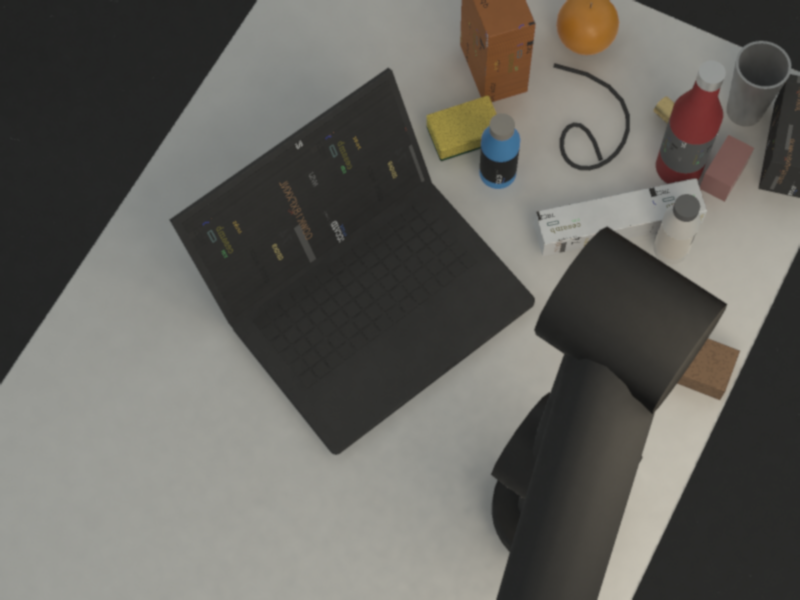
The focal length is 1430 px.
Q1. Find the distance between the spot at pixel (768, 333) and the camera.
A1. It's about 254 centimetres away.

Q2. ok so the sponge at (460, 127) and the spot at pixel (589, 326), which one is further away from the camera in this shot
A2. The sponge at (460, 127), it's more distant.

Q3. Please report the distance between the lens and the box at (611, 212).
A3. That's 175 centimetres.

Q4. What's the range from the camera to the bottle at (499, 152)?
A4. I'd say 172 centimetres.

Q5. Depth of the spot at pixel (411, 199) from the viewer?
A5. The spot at pixel (411, 199) sits about 179 centimetres away.

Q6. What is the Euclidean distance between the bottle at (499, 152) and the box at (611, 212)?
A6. Just about 16 centimetres.

